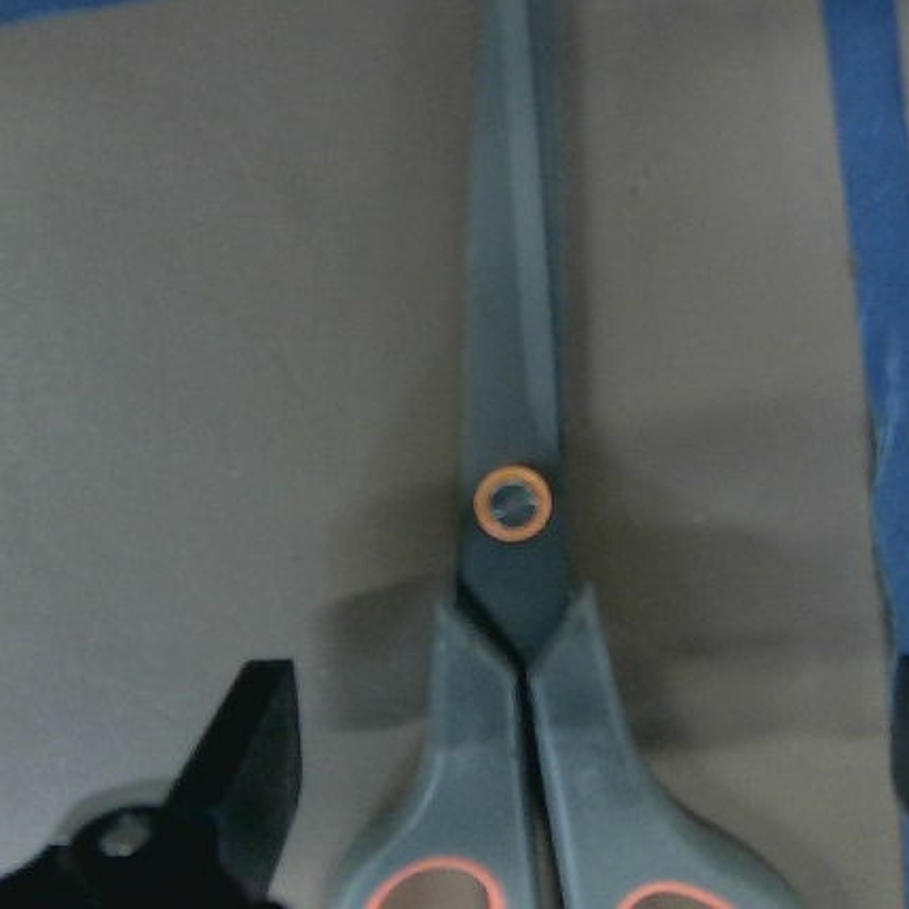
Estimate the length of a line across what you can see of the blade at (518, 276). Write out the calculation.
Physical span ~ 1.3 cm
Endpoints: (468, 276), (557, 276)
Apparent span = 557 - 468 = 89 px
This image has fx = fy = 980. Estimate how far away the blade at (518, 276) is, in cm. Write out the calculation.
Distance from the camera = focal length * physical span / apparent span = 980 * 1.3 / 89 = 14.3 cm
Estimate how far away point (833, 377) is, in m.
0.146
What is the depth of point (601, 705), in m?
0.143
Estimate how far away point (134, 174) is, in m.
0.140
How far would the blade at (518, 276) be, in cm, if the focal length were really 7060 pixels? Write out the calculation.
Distance from the camera = focal length * physical span / apparent span = 7060 * 1.3 / 89 = 103.1 cm
